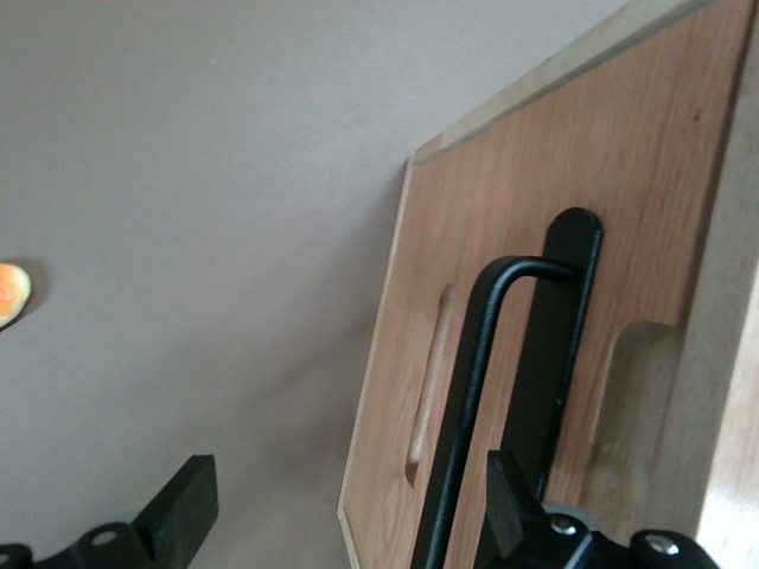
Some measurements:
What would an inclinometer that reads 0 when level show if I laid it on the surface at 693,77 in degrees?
90

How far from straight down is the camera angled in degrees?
13

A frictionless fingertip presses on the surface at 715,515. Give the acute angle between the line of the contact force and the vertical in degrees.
2

